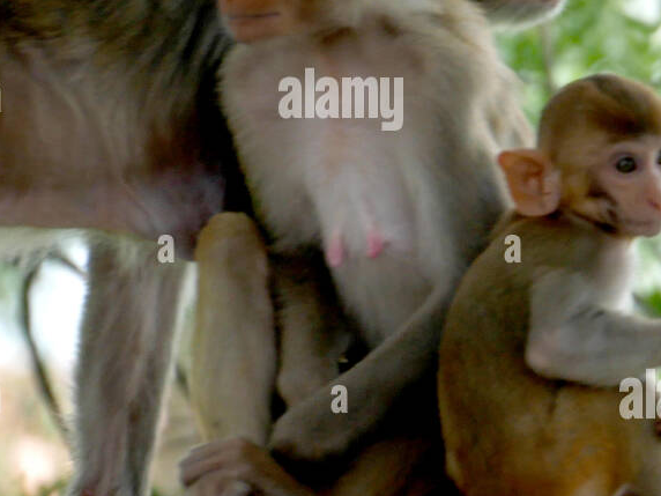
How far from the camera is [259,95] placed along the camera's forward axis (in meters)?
3.37

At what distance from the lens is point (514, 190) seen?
3041mm

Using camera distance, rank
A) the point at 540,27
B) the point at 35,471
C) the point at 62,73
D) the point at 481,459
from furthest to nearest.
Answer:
the point at 35,471 > the point at 540,27 > the point at 62,73 > the point at 481,459

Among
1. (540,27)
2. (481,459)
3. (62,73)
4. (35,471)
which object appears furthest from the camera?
(35,471)

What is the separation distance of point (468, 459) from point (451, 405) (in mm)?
89

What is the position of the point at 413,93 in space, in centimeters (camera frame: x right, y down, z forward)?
(14, -26, 324)

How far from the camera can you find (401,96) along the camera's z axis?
3239 millimetres

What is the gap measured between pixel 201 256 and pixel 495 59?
626 mm

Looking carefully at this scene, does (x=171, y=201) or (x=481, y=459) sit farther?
(x=171, y=201)

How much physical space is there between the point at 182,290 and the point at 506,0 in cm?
93

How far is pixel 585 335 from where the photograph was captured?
2926 millimetres

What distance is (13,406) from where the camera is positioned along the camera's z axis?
9811 mm

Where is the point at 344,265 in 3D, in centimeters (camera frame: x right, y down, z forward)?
(2, 3, 327)

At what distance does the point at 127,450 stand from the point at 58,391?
14.6ft

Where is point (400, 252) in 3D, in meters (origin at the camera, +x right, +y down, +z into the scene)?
(0.12, 0.01, 3.24)

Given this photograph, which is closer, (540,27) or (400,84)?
(400,84)

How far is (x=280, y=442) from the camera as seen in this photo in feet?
10.4

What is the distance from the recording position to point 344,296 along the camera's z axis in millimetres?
3299

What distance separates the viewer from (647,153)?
9.93ft

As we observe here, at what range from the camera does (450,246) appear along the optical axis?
125 inches

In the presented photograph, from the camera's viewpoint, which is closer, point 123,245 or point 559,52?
point 123,245

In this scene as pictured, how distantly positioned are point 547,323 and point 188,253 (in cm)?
110

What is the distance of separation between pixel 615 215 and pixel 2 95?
3.94 ft
